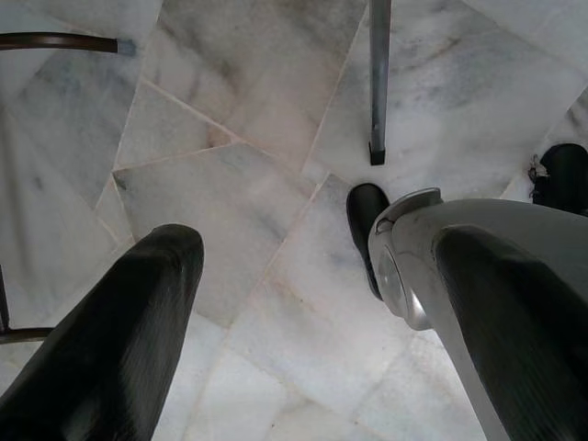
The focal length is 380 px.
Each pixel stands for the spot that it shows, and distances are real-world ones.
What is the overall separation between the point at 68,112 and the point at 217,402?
585 millimetres

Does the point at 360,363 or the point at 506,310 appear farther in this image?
the point at 360,363

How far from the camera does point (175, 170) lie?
633 millimetres

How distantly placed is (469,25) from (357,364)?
57.1cm

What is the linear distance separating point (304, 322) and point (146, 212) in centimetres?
33.7

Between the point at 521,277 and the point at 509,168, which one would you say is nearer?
the point at 521,277

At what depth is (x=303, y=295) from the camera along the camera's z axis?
63.7 cm

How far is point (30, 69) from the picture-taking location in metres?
0.638

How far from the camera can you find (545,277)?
69 millimetres

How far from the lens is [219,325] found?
66.3 centimetres

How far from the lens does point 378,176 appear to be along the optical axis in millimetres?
595

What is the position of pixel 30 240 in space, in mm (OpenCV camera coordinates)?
(-496, 37, 688)

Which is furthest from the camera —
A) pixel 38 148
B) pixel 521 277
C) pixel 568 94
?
pixel 38 148

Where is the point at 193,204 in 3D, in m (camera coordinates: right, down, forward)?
(-0.177, -0.027, 0.638)

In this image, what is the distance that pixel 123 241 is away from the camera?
664 mm

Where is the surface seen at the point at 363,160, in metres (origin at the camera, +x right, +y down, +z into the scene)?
(0.107, -0.096, 0.594)

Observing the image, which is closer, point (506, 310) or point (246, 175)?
point (506, 310)

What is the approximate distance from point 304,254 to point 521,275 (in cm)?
56.0

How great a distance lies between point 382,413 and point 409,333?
0.157m

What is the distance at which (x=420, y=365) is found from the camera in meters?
0.631

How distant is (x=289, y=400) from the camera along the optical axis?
0.669m

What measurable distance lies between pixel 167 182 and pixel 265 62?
25.8 centimetres

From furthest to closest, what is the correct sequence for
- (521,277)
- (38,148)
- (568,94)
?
1. (38,148)
2. (568,94)
3. (521,277)
